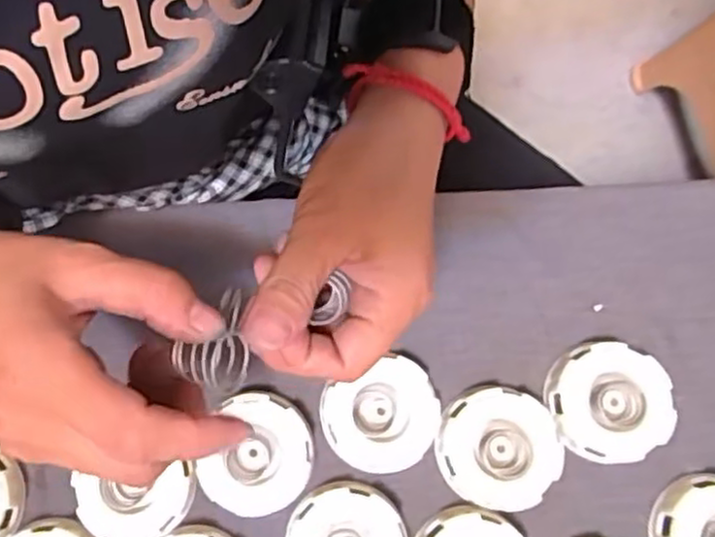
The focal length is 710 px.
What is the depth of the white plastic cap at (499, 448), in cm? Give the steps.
Edge pixels: (434, 448), (564, 448)
Physical size ≈ 6.8 cm
Size in the image = 564 − 434 = 130 px
Depth = focal length × physical size ÷ size in the image = 710 × 6.8 ÷ 130 = 37.1 cm
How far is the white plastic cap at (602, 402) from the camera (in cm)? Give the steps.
Edge pixels: (545, 400), (673, 400)
Physical size ≈ 6.8 cm
Size in the image = 673 − 545 = 128 px
Depth = focal length × physical size ÷ size in the image = 710 × 6.8 ÷ 128 = 37.7 cm
